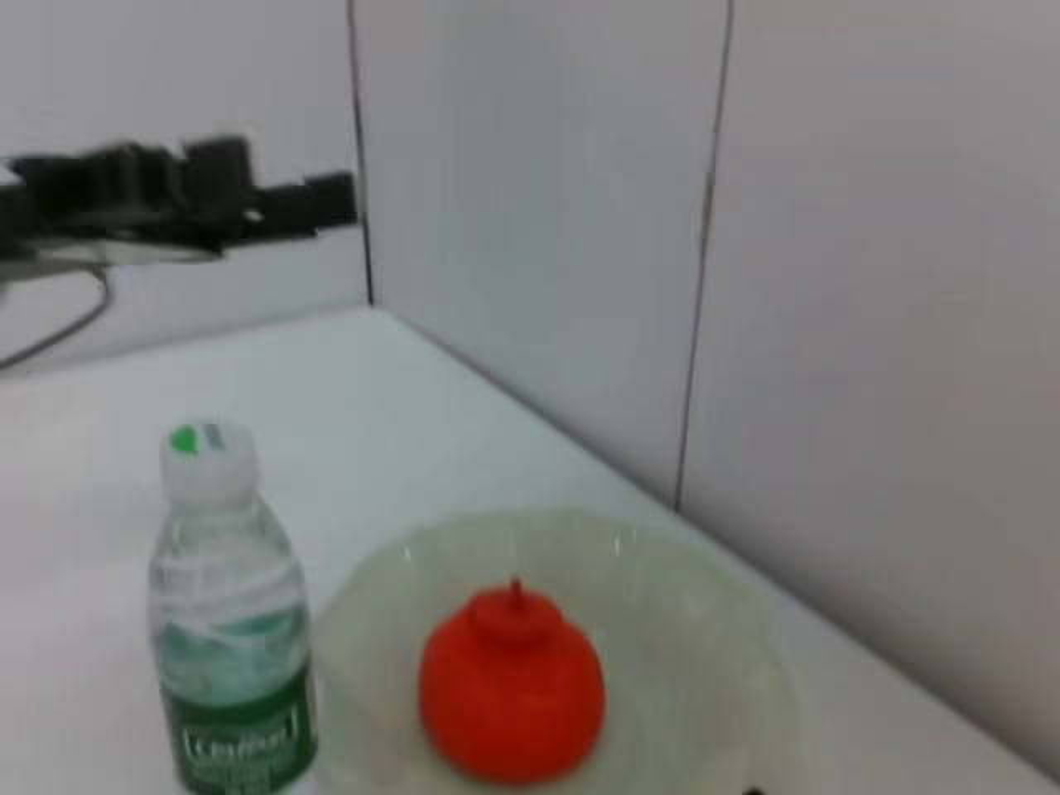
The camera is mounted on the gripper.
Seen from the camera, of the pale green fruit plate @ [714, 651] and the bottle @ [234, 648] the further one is the pale green fruit plate.
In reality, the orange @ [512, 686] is 3.5 inches wide.
